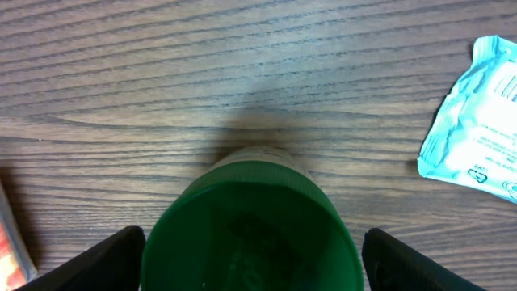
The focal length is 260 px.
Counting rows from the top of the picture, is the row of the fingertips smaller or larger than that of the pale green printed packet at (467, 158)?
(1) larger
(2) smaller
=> (1) larger
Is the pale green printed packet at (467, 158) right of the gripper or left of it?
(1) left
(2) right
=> (2) right
